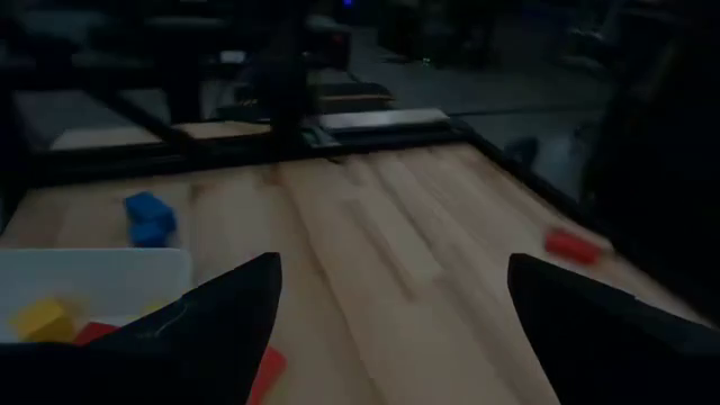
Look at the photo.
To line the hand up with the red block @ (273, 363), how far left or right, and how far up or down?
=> Left by 0.086m, down by 0.179m
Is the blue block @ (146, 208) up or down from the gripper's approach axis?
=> Down
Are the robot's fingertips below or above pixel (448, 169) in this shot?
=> Below
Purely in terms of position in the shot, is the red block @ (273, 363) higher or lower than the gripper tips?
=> Lower
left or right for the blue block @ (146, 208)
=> Left
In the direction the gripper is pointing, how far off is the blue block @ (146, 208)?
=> 0.305m
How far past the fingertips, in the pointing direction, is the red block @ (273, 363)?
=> 0.145m
